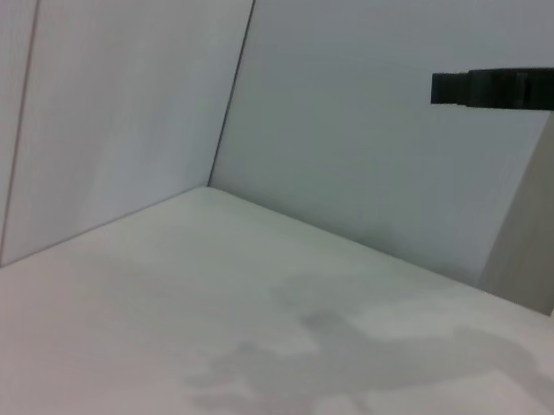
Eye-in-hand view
How far apart, point to point, are the spot at (176,218) and the spot at (89,218)? Report lengths in meters.
0.131
How long would a straight line from the spot at (206,70) to the spot at (47,222) be? Report lengths in meters.
0.277
Is the camera more than 0.5m away from the spot at (524,140)?
Yes
Does the spot at (455,331) lie beyond 0.3m of the camera?
Yes
Estimate the distance from the camera to the spot at (89,218). Report lengths in meters.
0.616
